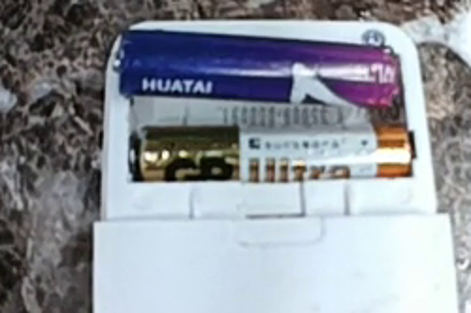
**Question:** What's the minimum gripper opening that fits around the purple battery in cm? Round it.
**Answer:** 1 centimeter.

**Question:** How far does the purple battery extend at its longest in cm? Round it.
**Answer:** 4 centimeters.

**Question:** What is the depth value of the purple battery?
Options: 6 centimeters | 10 centimeters
**Answer:** 10 centimeters

